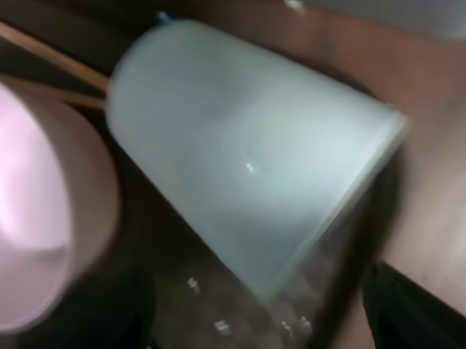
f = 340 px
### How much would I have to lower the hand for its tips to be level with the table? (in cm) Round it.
About 6 centimetres.

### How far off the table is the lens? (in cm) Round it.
About 15 centimetres.

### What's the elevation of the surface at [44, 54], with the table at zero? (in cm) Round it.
About 0 centimetres.

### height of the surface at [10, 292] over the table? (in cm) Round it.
About 3 centimetres.

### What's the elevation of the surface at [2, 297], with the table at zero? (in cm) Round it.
About 3 centimetres.

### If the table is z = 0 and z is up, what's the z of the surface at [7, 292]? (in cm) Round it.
About 3 centimetres.

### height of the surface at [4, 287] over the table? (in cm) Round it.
About 3 centimetres.

